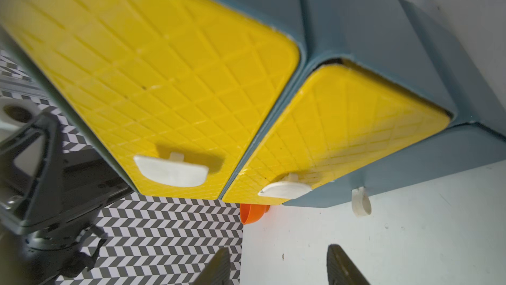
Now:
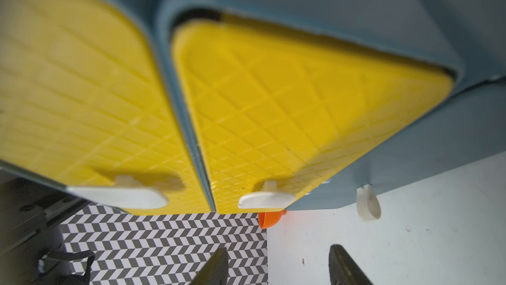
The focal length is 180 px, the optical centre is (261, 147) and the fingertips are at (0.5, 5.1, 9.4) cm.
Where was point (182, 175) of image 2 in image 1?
[228, 159]
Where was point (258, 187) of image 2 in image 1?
[279, 178]
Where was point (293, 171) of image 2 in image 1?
[316, 168]
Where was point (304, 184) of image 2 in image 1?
[317, 180]
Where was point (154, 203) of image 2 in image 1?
[193, 181]
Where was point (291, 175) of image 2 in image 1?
[312, 171]
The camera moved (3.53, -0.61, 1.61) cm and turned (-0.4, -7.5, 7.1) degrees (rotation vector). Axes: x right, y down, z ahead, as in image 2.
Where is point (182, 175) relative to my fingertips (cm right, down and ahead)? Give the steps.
Same point in image 1: (228, 159)
Lens distortion: small
Corrected for the turn = (228, 159) rotated by (0.4, 7.5, -7.1) degrees = (253, 160)
Disparity in x = 253 - 182 = 71 px
Pixels from centre = 253 - 261 = -8 px
Depth = (focal length * move right - pixels from centre * move ahead) / disparity = (180 * 3.53 - (-8) * 1.61) / 71 = (635.4 - (-12.88)) / 71 = 648.28 / 71 = 9.1 cm
Right of the camera = (x - centre x) * depth / focal length = (182 - 261) * 9.1 / 180 = -4.0 cm
Down from the camera = (y - centre y) * depth / focal length = (175 - 147) * 9.1 / 180 = 1.4 cm
Offset = (right, down, depth) - fingertips = (-4.0, 1.4, 9.1) - (0.5, 5.1, 9.4) = (-4.5, -3.7, -0.3) cm
If I closed now, would that point be between the fingertips? no
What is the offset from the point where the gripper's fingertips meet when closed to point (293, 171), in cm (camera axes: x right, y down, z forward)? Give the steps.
Same point in image 1: (316, 168)
Lens distortion: small
Corrected for the turn = (316, 168) rotated by (0.4, 7.5, -7.1) degrees = (345, 159)
Disparity in x = 345 - 293 = 52 px
Pixels from centre = 345 - 261 = 84 px
Depth = (focal length * move right - pixels from centre * move ahead) / disparity = (180 * 3.53 - 84 * 1.61) / 52 = (635.4 - 135.24) / 52 = 500.16 / 52 = 9.6 cm
Right of the camera = (x - centre x) * depth / focal length = (293 - 261) * 9.6 / 180 = 1.7 cm
Down from the camera = (y - centre y) * depth / focal length = (171 - 147) * 9.6 / 180 = 1.3 cm
Offset = (right, down, depth) - fingertips = (1.7, 1.3, 9.6) - (0.5, 5.1, 9.4) = (1.2, -3.8, 0.2) cm
If I closed now, would that point be between the fingertips? no
